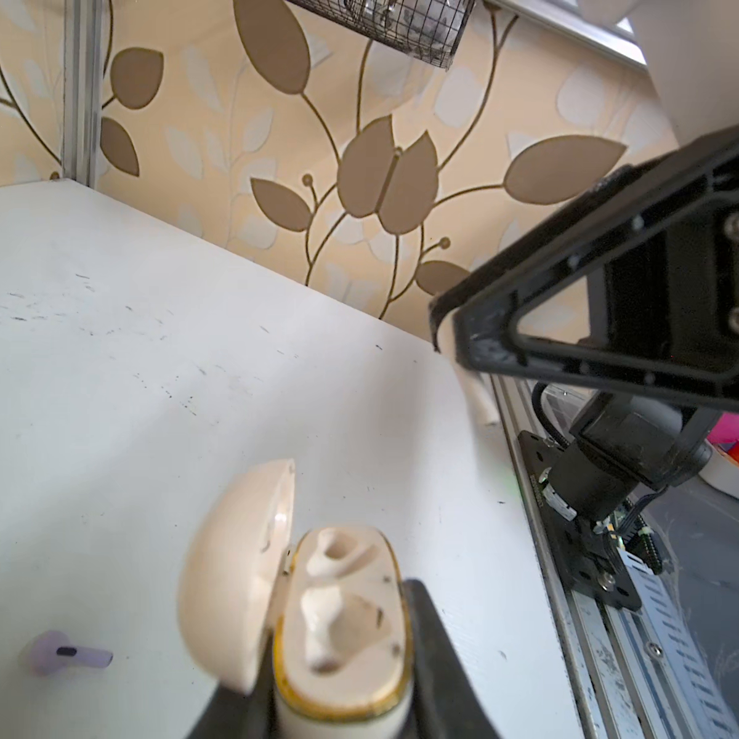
I'm trying to figure out if the lilac earbud at pixel (52, 653) or the cream charging case at pixel (323, 598) is closer to the camera. Which? Answer: I'd say the cream charging case.
Grasp planning: width of the lid at pixel (241, 540)? Give it in millimetres. Answer: 16 millimetres
Estimate the camera's range to the lid at pixel (241, 540). Give it in millimetres. Answer: About 75 millimetres from the camera.
